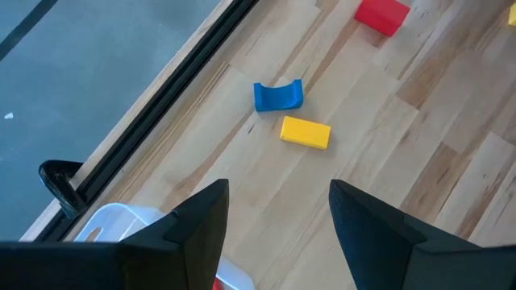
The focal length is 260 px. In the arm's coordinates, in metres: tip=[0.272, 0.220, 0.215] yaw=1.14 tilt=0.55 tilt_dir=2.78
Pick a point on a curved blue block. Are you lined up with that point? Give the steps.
Curved blue block: at (282, 97)
Going straight down, the gripper lands at: (276, 198)
Error right in the image ≈ 0.010 m
Error up in the image ≈ 0.131 m
Image right, in the arm's axes = (cos(yaw), sin(yaw)) = (cos(1.14), sin(1.14)) = (0.418, 0.909)
Image up, in the arm's axes = (-sin(yaw), cos(yaw)) = (-0.909, 0.418)
Move = error right · image right + error up · image up = 0.010 · (0.418, 0.909) + 0.131 · (-0.909, 0.418) = (-0.115, 0.064) m
New position = tip + move = (0.272, 0.220) + (-0.115, 0.064) = (0.157, 0.284) m
Distance to move = √((-0.115)² + 0.064²) = 0.132 m
Lined up (within 0.02 m)? 0.132 ≥ 0.02, so no
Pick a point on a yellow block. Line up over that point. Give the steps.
Yellow block: at (303, 132)
Going straight down, the gripper lands at: (276, 198)
Error right in the image ≈ 0.035 m
Error up in the image ≈ 0.083 m
Image right, in the arm's axes = (cos(yaw), sin(yaw)) = (cos(1.14), sin(1.14)) = (0.418, 0.909)
Image up, in the arm's axes = (-sin(yaw), cos(yaw)) = (-0.909, 0.418)
Move = error right · image right + error up · image up = 0.035 · (0.418, 0.909) + 0.083 · (-0.909, 0.418) = (-0.061, 0.067) m
New position = tip + move = (0.272, 0.220) + (-0.061, 0.067) = (0.211, 0.287) m
Distance to move = √((-0.061)² + 0.067²) = 0.091 m
Already lined up (within 0.02 m)? 0.091 ≥ 0.02, so no
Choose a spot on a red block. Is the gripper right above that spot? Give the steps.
Red block: at (380, 13)
Going straight down, the gripper lands at: (276, 198)
Error right in the image ≈ 0.142 m
Error up in the image ≈ 0.239 m
Image right, in the arm's axes = (cos(yaw), sin(yaw)) = (cos(1.14), sin(1.14)) = (0.418, 0.909)
Image up, in the arm's axes = (-sin(yaw), cos(yaw)) = (-0.909, 0.418)
Move = error right · image right + error up · image up = 0.142 · (0.418, 0.909) + 0.239 · (-0.909, 0.418) = (-0.158, 0.229) m
New position = tip + move = (0.272, 0.220) + (-0.158, 0.229) = (0.114, 0.449) m
Distance to move = √((-0.158)² + 0.229²) = 0.278 m
Lined up (within 0.02 m)? 0.278 ≥ 0.02, so no
